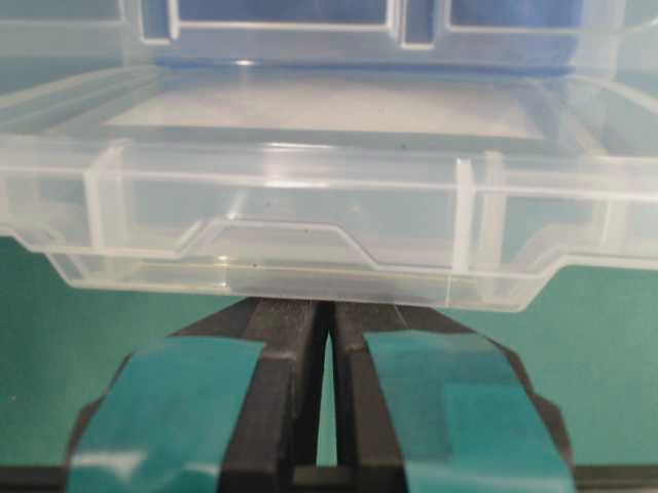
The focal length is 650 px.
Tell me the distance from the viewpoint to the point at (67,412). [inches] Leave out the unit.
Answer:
13.2
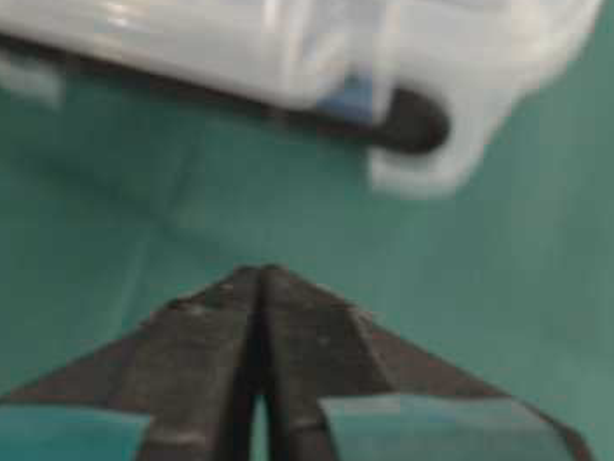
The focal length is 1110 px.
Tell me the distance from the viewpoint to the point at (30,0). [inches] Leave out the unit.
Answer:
10.4
